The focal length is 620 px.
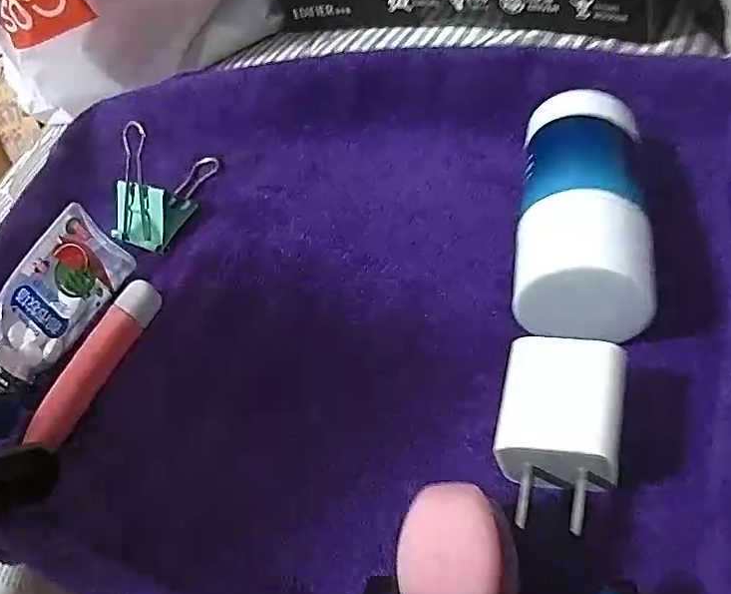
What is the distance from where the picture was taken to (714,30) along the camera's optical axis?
247mm

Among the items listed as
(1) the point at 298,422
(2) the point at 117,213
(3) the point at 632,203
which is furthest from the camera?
(2) the point at 117,213

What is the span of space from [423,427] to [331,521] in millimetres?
35

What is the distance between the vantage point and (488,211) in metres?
0.201

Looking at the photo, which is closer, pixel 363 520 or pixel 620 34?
pixel 363 520

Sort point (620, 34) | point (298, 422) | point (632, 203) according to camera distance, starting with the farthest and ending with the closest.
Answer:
point (620, 34), point (298, 422), point (632, 203)

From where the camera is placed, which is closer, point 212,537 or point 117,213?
point 212,537

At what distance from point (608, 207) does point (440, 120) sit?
10.1 cm

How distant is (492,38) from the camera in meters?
0.285

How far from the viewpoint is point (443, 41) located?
29.8cm

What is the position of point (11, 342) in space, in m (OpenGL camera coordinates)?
(-0.146, -0.009, -0.222)

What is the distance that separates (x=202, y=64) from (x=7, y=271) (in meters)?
0.172

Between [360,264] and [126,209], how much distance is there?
0.403 feet

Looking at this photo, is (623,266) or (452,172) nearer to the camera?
(623,266)

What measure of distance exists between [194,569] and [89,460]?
0.068 metres

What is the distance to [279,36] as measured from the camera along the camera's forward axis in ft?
1.196

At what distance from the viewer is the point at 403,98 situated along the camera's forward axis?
0.762ft

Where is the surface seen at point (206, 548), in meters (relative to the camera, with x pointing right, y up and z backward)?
(-0.049, -0.069, -0.164)

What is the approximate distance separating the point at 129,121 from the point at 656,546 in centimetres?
30.3

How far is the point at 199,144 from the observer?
284mm

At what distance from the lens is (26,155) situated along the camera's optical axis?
42.7 centimetres

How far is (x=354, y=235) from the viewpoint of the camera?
0.216 m

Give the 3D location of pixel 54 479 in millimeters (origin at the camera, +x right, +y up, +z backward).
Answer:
(-105, -52, -177)
